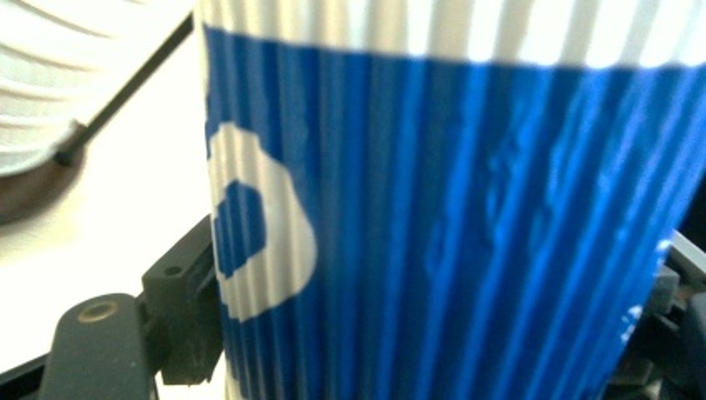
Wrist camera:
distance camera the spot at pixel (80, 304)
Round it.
About 7 centimetres.
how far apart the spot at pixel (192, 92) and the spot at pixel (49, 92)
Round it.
About 20 centimetres.
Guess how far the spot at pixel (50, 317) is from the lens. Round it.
About 13 centimetres.
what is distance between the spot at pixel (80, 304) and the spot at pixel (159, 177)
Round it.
About 17 centimetres.
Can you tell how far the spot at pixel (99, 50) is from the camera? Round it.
About 12 centimetres.
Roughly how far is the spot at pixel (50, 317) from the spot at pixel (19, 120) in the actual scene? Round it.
About 7 centimetres.
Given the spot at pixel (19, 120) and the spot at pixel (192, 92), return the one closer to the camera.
The spot at pixel (19, 120).
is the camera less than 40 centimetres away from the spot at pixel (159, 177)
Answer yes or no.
Yes.
